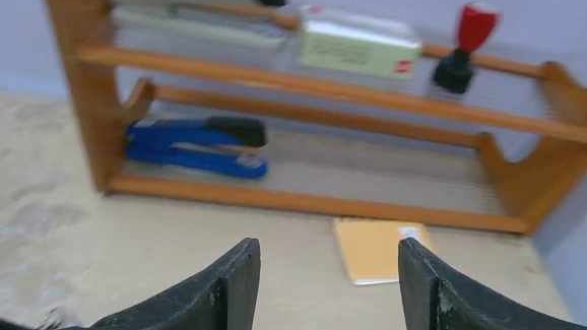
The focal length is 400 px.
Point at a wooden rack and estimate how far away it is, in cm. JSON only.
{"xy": [529, 186], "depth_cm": 48.3}
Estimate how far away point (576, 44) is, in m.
0.499
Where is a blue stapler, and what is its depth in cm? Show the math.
Pixel: (215, 143)
Opposite edges: (128, 141), (258, 148)
Size in pixels = sqrt((258 - 128)^2 + (148 - 141)^2) = 130 px
Actual size ≈ 13.8 cm
Distance = focal length * actual size / size in pixels = 400 * 13.8 / 130 = 42.5 cm
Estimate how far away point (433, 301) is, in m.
0.100
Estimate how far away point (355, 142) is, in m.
0.560
